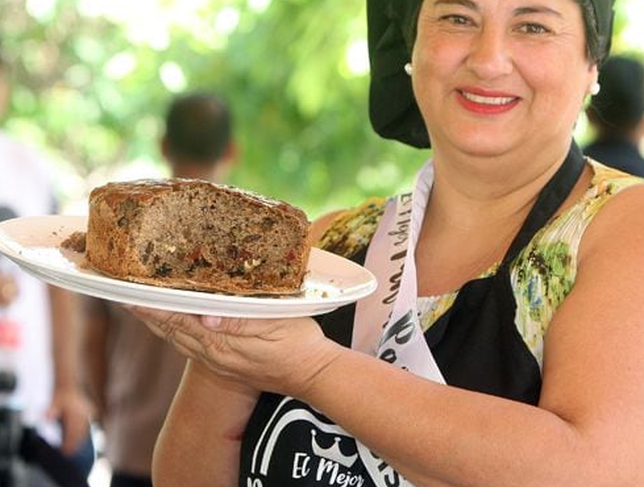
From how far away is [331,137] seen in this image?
5760 millimetres

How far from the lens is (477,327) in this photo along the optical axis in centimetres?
184

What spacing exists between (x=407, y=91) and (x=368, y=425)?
81cm

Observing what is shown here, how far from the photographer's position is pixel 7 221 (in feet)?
6.27

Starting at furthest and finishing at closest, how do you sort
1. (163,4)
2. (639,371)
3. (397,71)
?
(163,4) → (397,71) → (639,371)

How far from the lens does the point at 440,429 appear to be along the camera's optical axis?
1617 mm

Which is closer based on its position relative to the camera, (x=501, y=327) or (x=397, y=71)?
(x=501, y=327)

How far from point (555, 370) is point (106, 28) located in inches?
366

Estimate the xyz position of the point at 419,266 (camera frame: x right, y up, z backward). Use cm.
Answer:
(17, -4, -212)

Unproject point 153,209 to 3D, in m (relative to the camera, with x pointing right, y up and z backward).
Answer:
(-0.27, 0.05, -1.98)

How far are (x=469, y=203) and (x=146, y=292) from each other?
0.75m

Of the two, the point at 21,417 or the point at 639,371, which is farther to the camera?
the point at 21,417

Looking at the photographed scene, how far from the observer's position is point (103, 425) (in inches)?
189

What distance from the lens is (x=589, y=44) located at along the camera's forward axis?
6.40 ft

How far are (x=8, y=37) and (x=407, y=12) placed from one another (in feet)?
27.2

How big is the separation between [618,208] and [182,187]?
69 centimetres

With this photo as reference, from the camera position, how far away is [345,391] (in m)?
1.68

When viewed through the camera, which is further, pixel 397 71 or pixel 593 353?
pixel 397 71

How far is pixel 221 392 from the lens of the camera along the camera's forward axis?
79.7 inches

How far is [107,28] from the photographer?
1049 centimetres

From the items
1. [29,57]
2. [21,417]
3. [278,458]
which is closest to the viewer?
[278,458]

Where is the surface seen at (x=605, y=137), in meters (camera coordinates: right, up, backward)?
(1.02, 0.38, -4.48)

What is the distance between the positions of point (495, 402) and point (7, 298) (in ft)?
9.75
